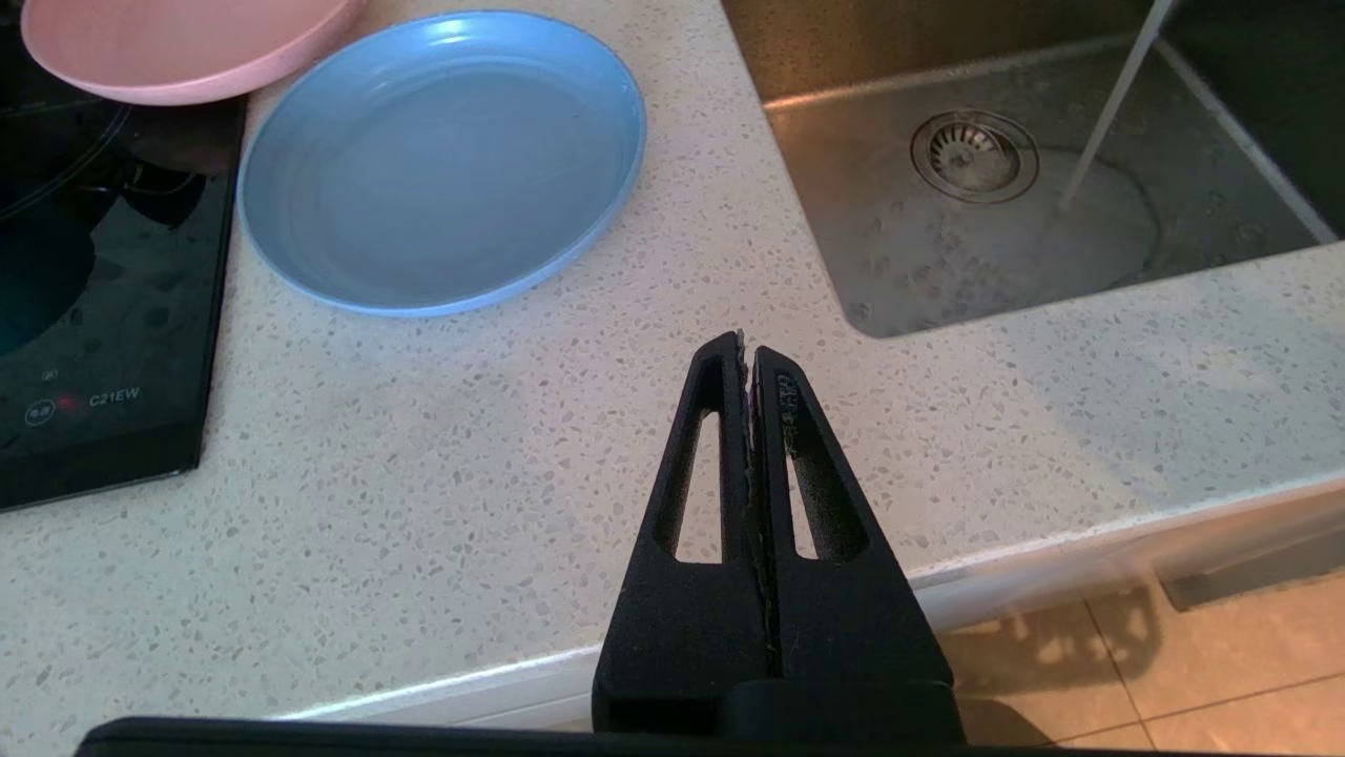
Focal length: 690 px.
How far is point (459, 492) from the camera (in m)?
0.28
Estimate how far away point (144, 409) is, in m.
0.30
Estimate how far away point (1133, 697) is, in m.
0.85
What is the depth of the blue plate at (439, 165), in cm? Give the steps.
True span ~ 20.8 cm
Endpoints: (239, 207), (645, 122)
Span in pixels = sqrt((645 - 239)**2 + (207 - 122)**2) = 415 px
Depth = focal length * true span / span in pixels = 690 * 20.8 / 415 = 34.6 cm
